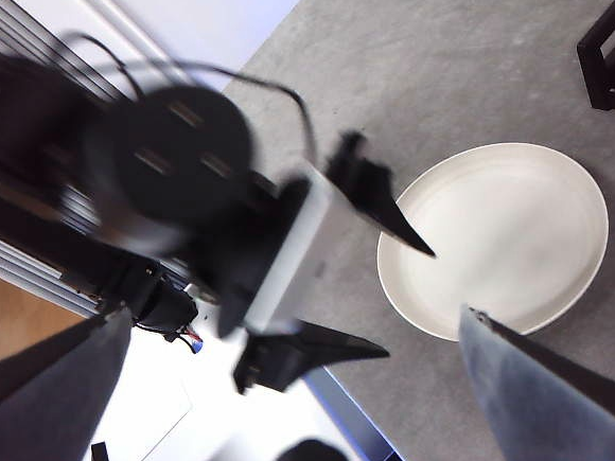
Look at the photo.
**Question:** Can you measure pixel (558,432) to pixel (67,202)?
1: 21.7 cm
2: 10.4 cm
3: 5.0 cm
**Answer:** 1

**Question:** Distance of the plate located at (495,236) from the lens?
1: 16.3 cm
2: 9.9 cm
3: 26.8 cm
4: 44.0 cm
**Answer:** 4

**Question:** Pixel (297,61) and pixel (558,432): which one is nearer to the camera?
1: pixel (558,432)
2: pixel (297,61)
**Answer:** 1

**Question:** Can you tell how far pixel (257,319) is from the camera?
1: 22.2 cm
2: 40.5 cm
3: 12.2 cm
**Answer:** 1

